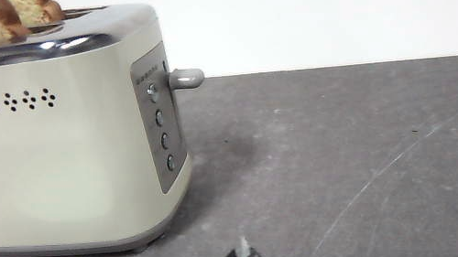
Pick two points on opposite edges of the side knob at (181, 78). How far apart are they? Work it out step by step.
Real span: about 3.1 cm
Edge pixels: (168, 79), (204, 77)
Span in the image = sqrt((204 - 168)^2 + (79 - 77)^2) = 36 px
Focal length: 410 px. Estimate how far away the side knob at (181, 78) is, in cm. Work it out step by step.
Distance = focal length * real span / span in the image = 410 * 3.1 / 36 = 35.3 cm
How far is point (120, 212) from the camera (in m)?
0.327
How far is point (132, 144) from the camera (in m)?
0.310
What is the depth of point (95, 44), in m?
0.272
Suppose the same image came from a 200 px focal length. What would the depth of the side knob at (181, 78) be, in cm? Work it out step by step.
Distance = focal length * real span / span in the image = 200 * 3.1 / 36 = 17.2 cm
